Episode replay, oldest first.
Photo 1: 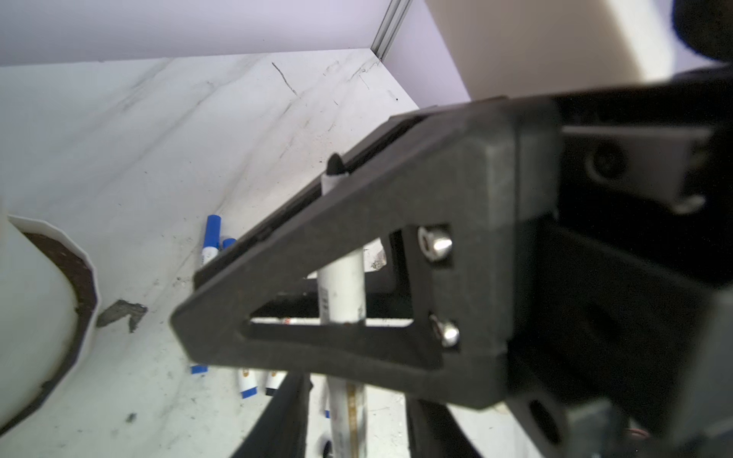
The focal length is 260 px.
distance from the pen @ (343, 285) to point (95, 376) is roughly 244 millimeters
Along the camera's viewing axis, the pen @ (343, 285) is 68 millimeters out.
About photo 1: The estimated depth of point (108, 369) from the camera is 195 millimeters.
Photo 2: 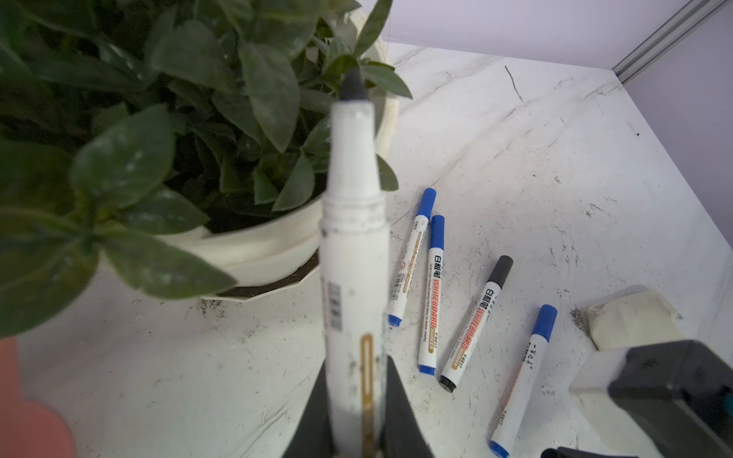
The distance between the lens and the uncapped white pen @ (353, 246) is 46 millimeters.
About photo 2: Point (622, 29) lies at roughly 445 millimeters from the camera.
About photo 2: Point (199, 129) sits 85 millimeters from the camera.
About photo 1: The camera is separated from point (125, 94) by 295 millimeters.
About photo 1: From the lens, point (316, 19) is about 474 millimeters away.
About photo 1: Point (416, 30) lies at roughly 573 millimeters from the camera.
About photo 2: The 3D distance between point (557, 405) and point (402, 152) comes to 273 millimeters.
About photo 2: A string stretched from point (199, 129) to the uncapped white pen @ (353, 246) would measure 72 millimeters.
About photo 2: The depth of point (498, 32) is 406 millimeters.
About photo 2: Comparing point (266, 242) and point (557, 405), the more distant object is point (557, 405).
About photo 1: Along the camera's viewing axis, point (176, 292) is 234 millimeters out.
